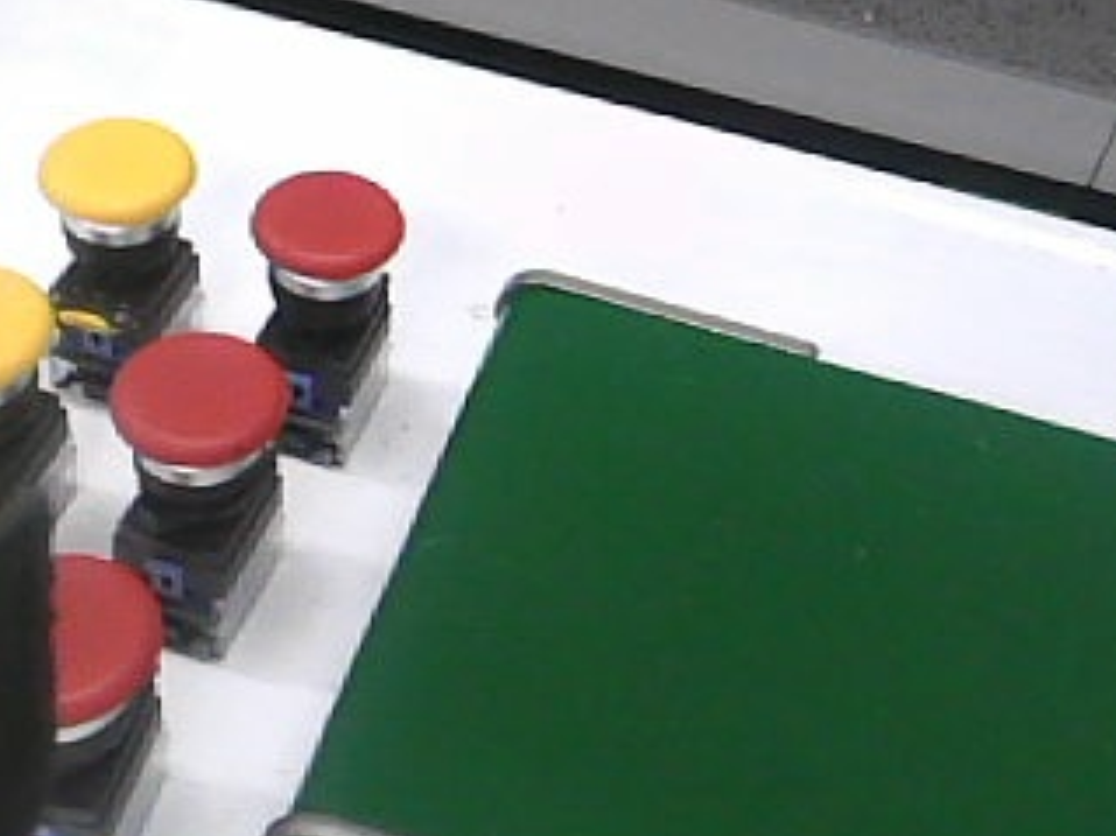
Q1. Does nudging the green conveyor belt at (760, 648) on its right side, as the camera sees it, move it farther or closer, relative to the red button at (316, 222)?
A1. closer

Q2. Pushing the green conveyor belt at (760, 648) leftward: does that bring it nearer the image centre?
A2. yes

